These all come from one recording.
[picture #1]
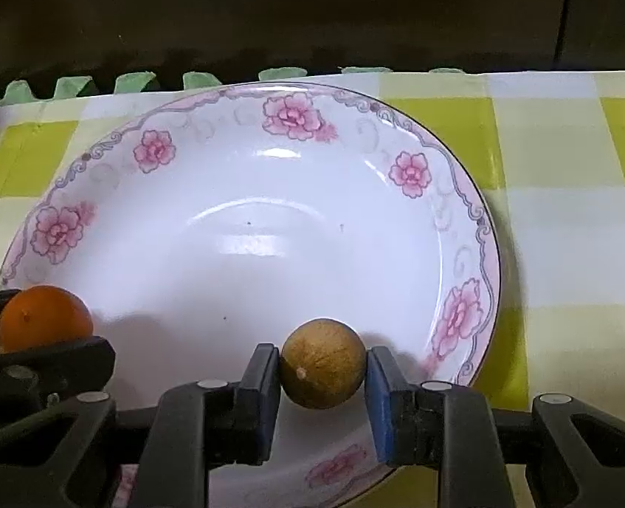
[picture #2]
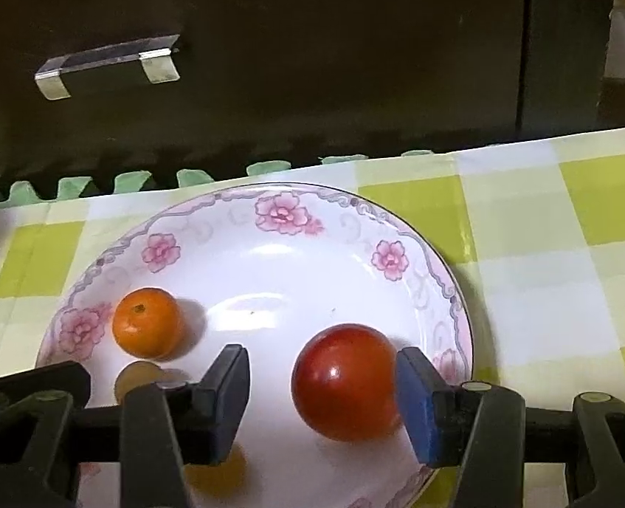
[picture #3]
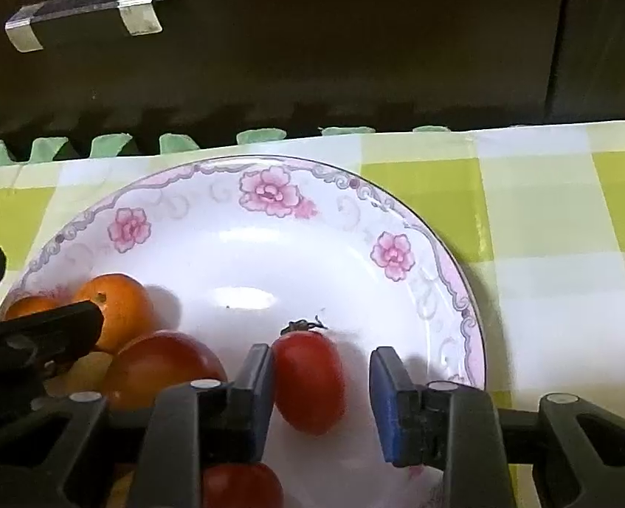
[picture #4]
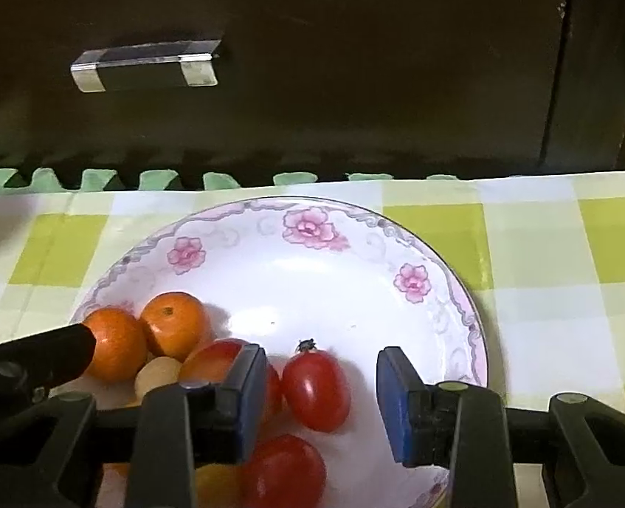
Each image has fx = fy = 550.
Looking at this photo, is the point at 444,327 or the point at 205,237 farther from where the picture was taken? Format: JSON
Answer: {"value": "point at 205,237"}
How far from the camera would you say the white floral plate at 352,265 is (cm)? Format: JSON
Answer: {"value_cm": 26.8}
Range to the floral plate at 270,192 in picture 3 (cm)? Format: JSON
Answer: {"value_cm": 22.9}
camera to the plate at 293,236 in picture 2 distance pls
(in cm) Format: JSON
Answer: {"value_cm": 26.9}
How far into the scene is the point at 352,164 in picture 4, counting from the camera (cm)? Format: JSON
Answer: {"value_cm": 33.2}
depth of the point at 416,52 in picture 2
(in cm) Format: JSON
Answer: {"value_cm": 27.2}
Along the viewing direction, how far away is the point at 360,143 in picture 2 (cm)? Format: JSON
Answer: {"value_cm": 32.1}
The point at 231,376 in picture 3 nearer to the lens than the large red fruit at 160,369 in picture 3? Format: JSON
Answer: {"value": false}
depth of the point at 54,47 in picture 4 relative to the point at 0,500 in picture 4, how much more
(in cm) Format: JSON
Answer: {"value_cm": 24.3}
